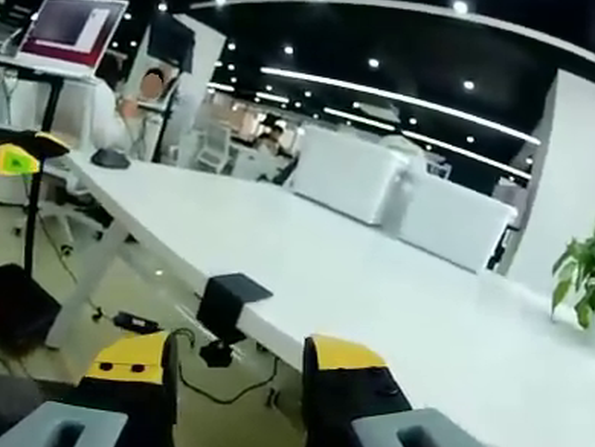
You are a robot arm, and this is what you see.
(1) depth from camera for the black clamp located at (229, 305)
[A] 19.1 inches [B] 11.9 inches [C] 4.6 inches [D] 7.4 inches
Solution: [B]
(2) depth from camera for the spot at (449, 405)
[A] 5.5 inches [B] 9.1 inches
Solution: [B]
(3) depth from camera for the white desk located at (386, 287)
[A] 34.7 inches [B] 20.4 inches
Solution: [B]
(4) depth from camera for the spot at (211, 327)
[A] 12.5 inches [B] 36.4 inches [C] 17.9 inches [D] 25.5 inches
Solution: [A]
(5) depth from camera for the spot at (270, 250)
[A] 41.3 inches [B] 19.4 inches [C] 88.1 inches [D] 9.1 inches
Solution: [B]
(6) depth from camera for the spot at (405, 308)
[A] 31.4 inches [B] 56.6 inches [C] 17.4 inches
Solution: [C]
